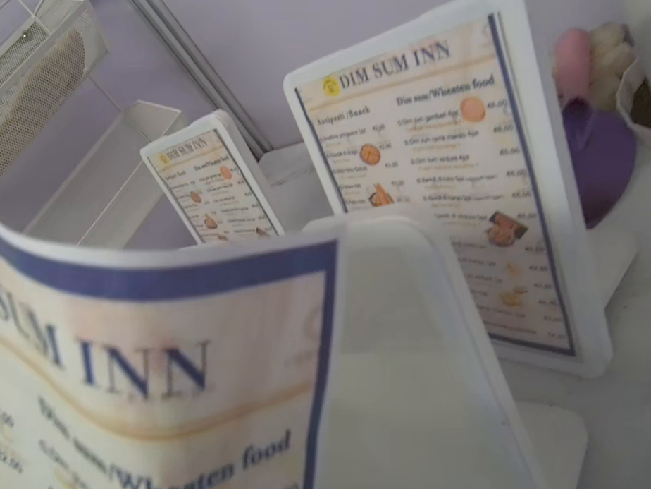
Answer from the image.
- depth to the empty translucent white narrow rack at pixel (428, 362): 19.5 centimeters
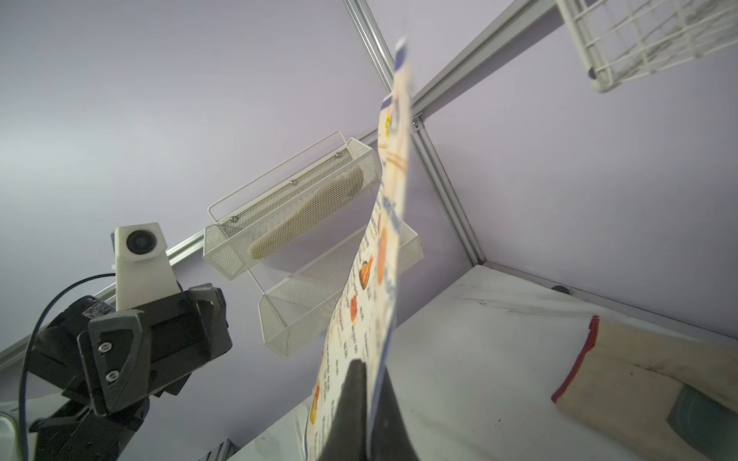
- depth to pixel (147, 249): 24.5 centimeters
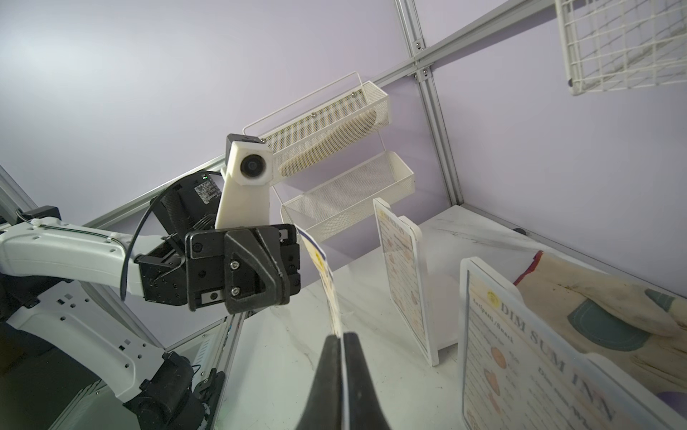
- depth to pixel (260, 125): 61.0 centimeters
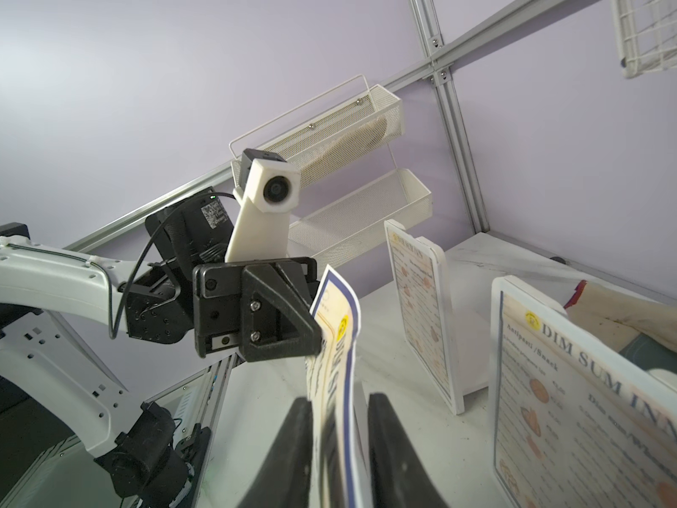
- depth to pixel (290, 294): 18.9 centimeters
